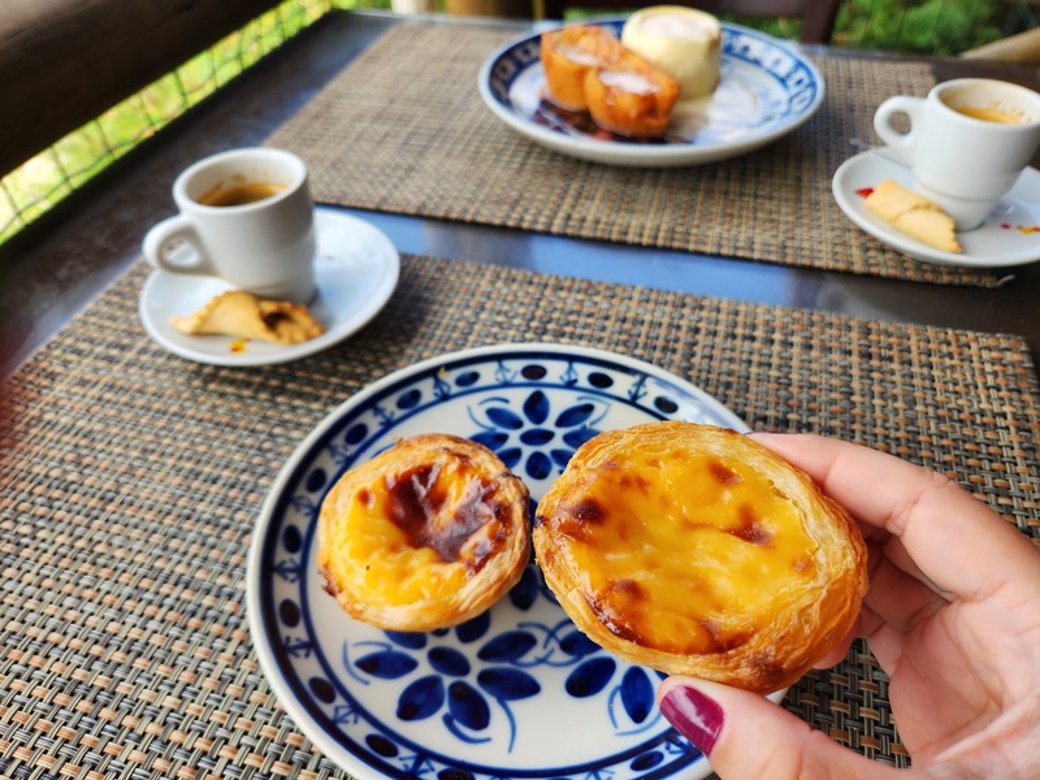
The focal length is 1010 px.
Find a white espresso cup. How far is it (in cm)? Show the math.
Position in the image: (242, 224)
Opposite edges: (155, 225), (313, 234)
Size in pixels = sqrt((313 - 155)**2 + (234 - 225)**2) = 158 px
Physical size ~ 6.7 cm
Distance = focal length * physical size / size in pixels = 1010 * 6.7 / 158 = 42.8 cm
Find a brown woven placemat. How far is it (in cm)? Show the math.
Position in the image: (528, 186)
Opposite edges: (273, 134), (996, 274)
Size in pixels = sqrt((996 - 273)**2 + (274 - 134)**2) = 736 px
Physical size ~ 37.7 cm
Distance = focal length * physical size / size in pixels = 1010 * 37.7 / 736 = 51.7 cm
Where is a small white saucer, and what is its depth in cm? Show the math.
Position in the image: (334, 307)
Opposite edges: (152, 336), (399, 263)
Size in pixels = sqrt((399 - 152)**2 + (336 - 263)**2) = 258 px
Physical size ~ 11.3 cm
Distance = focal length * physical size / size in pixels = 1010 * 11.3 / 258 = 44.2 cm
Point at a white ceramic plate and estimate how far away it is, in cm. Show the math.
Position in the image: (698, 126)
Opposite edges: (490, 108), (820, 100)
Size in pixels = sqrt((820 - 490)**2 + (108 - 100)**2) = 330 px
Physical size ~ 17.6 cm
Distance = focal length * physical size / size in pixels = 1010 * 17.6 / 330 = 53.9 cm
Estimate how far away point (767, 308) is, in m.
0.428
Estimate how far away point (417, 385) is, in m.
0.386
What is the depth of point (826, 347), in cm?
41.0
